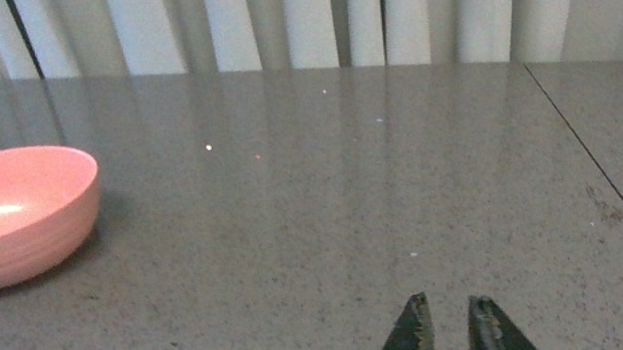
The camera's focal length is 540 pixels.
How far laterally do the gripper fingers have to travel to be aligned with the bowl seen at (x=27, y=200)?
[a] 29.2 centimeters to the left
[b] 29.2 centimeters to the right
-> [a] 29.2 centimeters to the left
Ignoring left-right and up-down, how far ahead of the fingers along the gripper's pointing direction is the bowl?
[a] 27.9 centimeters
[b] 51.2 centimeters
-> [a] 27.9 centimeters
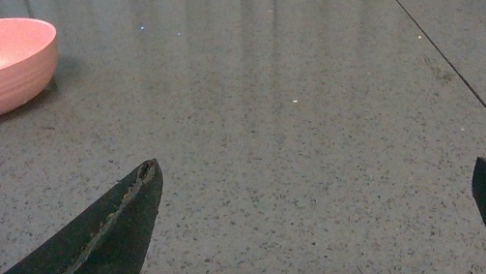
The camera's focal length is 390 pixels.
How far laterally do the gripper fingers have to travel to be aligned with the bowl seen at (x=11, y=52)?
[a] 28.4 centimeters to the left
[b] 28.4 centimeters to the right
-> [a] 28.4 centimeters to the left
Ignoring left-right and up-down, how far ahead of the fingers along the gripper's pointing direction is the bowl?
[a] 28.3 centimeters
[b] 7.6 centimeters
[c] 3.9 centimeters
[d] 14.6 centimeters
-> [a] 28.3 centimeters
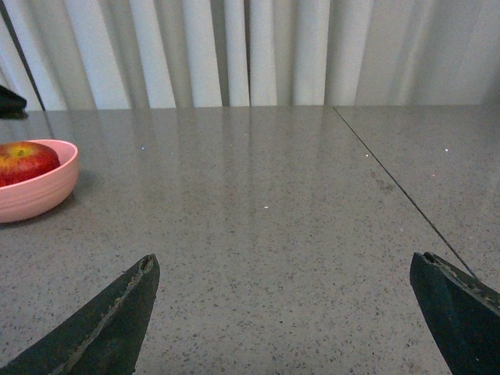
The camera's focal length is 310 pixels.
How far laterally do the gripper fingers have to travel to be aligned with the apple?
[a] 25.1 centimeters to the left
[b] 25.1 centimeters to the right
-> [a] 25.1 centimeters to the left
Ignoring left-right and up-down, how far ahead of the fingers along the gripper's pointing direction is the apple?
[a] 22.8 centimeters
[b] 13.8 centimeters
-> [a] 22.8 centimeters
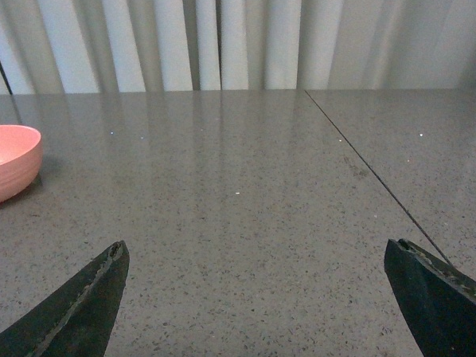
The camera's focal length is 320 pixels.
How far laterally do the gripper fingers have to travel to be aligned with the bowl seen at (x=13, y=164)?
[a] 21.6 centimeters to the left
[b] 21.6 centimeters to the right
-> [a] 21.6 centimeters to the left
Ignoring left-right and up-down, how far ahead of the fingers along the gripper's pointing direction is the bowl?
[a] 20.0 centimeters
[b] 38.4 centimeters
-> [a] 20.0 centimeters
